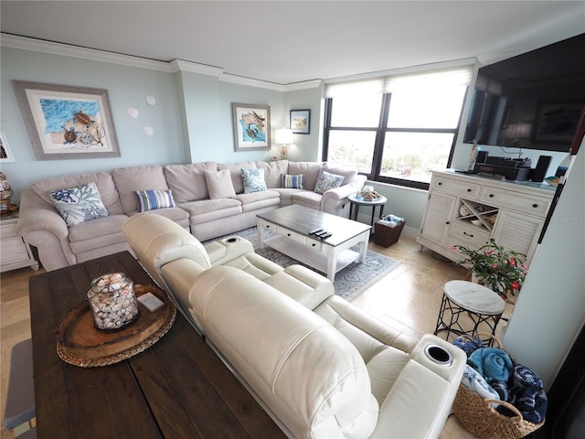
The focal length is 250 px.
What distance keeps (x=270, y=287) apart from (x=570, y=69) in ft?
8.54

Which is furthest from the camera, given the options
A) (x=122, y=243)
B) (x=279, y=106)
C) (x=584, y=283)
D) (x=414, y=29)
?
(x=279, y=106)

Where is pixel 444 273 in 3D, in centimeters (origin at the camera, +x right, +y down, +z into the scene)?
(165, 59, 266)

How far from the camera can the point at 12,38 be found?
2395 mm

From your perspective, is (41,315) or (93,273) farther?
(93,273)

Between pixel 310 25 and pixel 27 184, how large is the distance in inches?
135

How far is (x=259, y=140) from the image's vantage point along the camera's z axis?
186 inches

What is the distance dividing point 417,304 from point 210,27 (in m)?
3.08

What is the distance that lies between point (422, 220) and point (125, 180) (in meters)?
3.71

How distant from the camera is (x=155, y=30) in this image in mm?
2275

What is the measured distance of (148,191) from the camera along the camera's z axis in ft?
10.0

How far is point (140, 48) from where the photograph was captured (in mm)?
2771

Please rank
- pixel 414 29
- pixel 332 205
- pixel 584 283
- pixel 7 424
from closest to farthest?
pixel 7 424 → pixel 584 283 → pixel 414 29 → pixel 332 205

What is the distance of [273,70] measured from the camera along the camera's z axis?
3.68 m

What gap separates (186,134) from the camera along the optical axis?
12.1 ft

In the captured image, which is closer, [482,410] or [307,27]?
[482,410]

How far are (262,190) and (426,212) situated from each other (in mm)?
2352

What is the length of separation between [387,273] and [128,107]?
3830 mm

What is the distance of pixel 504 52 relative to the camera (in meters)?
2.53

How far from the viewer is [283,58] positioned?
3.07 meters

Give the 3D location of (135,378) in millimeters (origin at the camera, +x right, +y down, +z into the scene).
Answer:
(-446, 451, 697)

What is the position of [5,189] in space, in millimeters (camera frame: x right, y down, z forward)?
(-2877, -298, 2461)

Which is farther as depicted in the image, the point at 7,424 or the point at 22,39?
the point at 22,39
